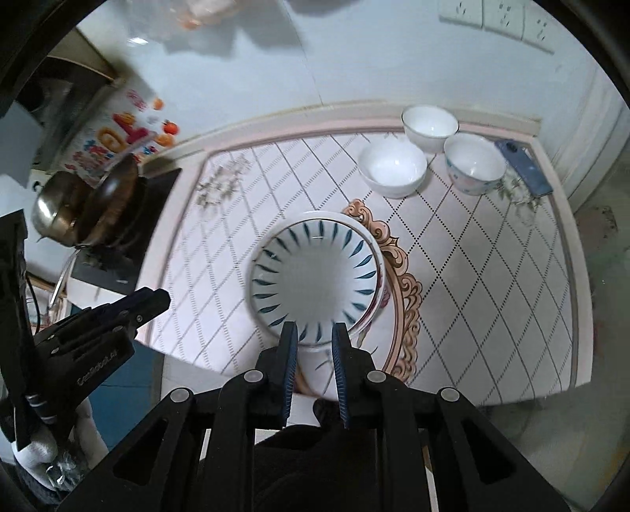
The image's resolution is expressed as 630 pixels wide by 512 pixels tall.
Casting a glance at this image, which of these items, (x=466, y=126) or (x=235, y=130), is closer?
(x=466, y=126)

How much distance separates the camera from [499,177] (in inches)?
11.84

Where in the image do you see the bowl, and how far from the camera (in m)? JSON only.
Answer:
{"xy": [315, 282], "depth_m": 0.357}

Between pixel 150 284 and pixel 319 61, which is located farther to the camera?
pixel 150 284

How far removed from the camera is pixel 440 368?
0.919 feet

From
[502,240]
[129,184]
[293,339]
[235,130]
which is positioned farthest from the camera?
[235,130]

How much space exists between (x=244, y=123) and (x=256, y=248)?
1.280 ft

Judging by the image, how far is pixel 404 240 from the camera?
1.182 feet

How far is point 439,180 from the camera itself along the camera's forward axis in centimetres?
37.9

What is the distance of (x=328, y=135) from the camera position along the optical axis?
1.602 feet

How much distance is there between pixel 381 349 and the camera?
31.4 cm

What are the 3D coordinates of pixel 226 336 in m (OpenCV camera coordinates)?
(-0.147, 0.117, 0.383)

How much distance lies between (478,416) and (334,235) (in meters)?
0.323

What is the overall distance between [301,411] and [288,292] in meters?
0.934

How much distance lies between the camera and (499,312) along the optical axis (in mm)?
280

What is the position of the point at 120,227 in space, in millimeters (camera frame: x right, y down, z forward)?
(-518, -108, 496)

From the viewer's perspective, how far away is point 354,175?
429 millimetres

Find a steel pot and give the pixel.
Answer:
(51, 209)

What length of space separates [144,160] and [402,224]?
2.844 feet
